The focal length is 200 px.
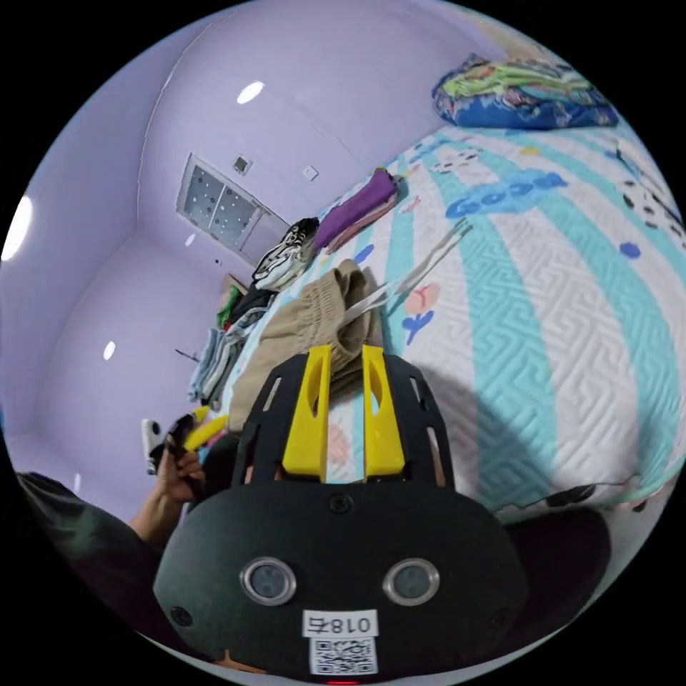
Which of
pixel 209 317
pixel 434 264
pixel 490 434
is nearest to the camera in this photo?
pixel 490 434

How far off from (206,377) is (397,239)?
92.9 cm

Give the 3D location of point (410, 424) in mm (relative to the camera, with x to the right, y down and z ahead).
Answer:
(26, 29, 73)

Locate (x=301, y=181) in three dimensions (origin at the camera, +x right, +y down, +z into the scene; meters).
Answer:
(-0.325, -1.364, 1.277)

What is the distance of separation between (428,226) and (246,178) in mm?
1894

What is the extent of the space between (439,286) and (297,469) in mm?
246

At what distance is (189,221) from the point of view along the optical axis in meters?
1.749

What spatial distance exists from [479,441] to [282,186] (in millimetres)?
1992

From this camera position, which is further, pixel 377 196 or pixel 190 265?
pixel 190 265

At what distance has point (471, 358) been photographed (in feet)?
0.513

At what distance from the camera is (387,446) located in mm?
66

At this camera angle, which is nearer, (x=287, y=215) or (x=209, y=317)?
(x=287, y=215)

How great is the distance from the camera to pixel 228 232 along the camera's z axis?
1879mm

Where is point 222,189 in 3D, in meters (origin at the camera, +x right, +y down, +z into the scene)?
(-1.167, -1.566, 1.389)

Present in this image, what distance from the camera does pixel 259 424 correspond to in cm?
7.3

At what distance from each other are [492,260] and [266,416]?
26.7 cm

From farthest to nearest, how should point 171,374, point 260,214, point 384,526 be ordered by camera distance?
point 171,374 → point 260,214 → point 384,526

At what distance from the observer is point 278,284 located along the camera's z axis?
88.5cm

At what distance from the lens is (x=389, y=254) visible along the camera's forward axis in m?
0.363

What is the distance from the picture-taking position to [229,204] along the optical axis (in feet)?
5.054

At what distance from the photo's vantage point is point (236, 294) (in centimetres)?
256.4

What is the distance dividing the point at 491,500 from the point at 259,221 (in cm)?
234.9

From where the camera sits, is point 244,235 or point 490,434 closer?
point 490,434
